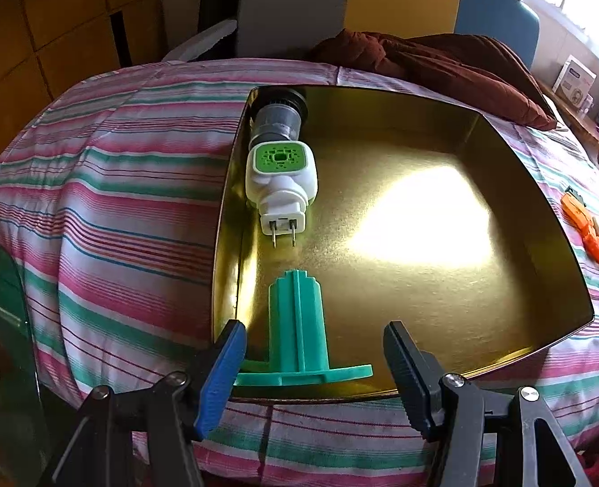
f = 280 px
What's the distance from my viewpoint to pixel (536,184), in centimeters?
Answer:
18.9 cm.
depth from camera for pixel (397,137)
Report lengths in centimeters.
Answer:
29.1 cm.
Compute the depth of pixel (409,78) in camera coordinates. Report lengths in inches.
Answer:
15.8 in.
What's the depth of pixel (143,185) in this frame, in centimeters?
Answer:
24.5 cm.
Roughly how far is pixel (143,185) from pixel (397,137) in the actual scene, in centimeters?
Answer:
28.4 cm.
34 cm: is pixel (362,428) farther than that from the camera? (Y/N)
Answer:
N.
